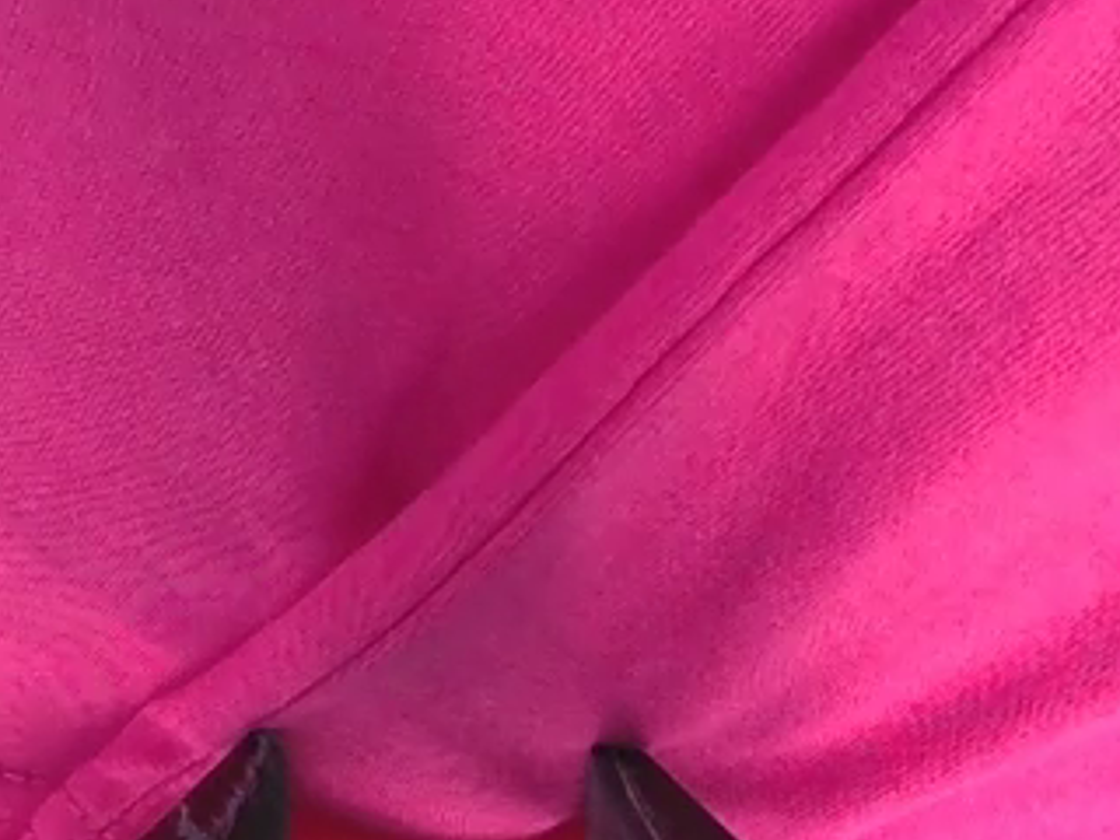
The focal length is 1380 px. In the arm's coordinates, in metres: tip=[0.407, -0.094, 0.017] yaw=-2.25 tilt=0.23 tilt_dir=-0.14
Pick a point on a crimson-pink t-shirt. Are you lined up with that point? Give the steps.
Crimson-pink t-shirt: pixel (880, 288)
Where the gripper would land: (444, 763)
Error right in the image ≈ 0.036 m
Error up in the image ≈ 0.057 m
Image right, in the arm's axes = (cos(yaw), sin(yaw)) = (cos(-2.25), sin(-2.25)) = (-0.628, -0.778)
Image up, in the arm's axes = (-sin(yaw), cos(yaw)) = (0.778, -0.628)
Move = error right × image right + error up × image up = 0.036 × (-0.628, -0.778) + 0.057 × (0.778, -0.628) = (0.022, -0.064) m
Target = tip + move = (0.407, -0.094) + (0.022, -0.064) = (0.429, -0.158) m
Length of the move = √(0.022² + (-0.064)²) = 0.068 m
Lined up (within 0.02 m)? 0.068 ≥ 0.02, so no
